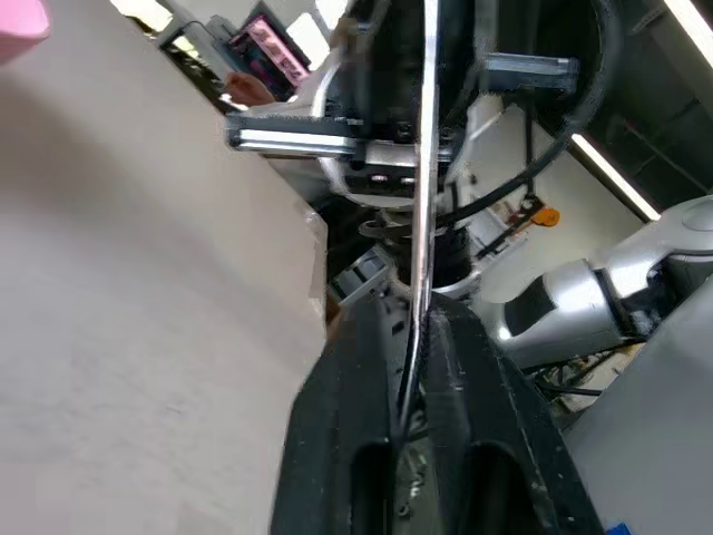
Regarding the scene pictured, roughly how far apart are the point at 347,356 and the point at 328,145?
0.315ft

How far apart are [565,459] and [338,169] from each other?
0.123 m

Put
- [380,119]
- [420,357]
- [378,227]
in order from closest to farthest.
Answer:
[420,357], [380,119], [378,227]

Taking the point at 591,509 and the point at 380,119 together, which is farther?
the point at 380,119

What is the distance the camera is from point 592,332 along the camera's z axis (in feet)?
1.080

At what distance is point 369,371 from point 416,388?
1.8 centimetres

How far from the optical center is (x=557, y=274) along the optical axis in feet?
1.157

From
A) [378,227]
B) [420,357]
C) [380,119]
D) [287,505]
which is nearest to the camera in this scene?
[287,505]

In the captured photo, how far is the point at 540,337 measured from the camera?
1.104 ft

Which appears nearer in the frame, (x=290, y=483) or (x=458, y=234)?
(x=290, y=483)

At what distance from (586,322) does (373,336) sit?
0.303m

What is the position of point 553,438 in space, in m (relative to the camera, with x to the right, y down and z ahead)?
(0.028, 0.025, 0.063)

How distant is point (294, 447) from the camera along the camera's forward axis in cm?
6.1

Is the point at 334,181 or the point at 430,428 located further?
the point at 334,181

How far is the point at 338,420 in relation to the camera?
0.063 m

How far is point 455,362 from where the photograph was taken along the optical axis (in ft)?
0.231

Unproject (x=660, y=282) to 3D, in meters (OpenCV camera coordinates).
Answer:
(0.213, 0.011, 0.311)

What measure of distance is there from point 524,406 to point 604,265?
1.039 ft

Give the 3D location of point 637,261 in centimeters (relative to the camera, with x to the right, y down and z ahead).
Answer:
(20.3, -0.4, 32.1)

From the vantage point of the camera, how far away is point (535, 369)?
346 mm

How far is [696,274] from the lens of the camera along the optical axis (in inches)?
11.47

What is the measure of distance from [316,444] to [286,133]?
0.376 ft

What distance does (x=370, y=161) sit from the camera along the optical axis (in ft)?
0.506
